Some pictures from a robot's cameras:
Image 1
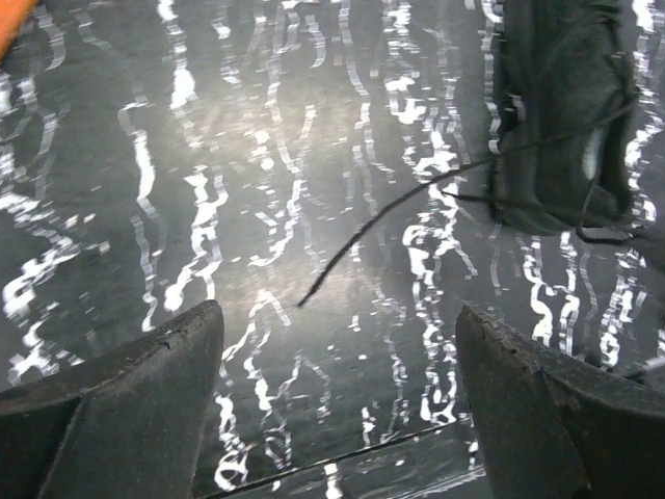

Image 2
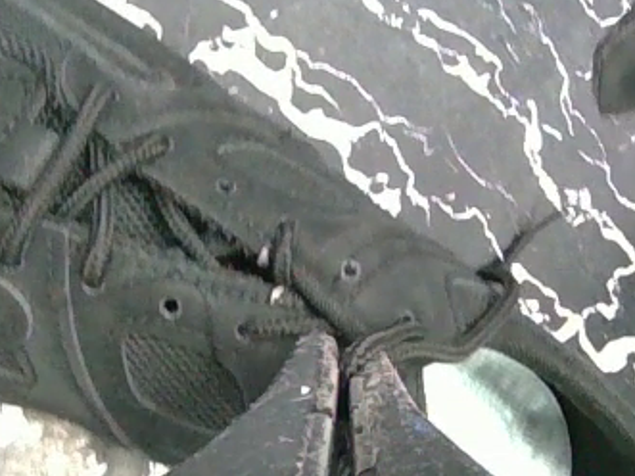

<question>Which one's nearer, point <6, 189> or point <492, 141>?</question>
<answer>Point <6, 189></answer>
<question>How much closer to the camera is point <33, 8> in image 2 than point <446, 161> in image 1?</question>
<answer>25.0 cm</answer>
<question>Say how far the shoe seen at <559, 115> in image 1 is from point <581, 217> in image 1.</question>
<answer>8.8 cm</answer>
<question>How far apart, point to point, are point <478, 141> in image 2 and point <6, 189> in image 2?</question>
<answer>20.5 cm</answer>
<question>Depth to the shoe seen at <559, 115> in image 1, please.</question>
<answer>36.8 cm</answer>
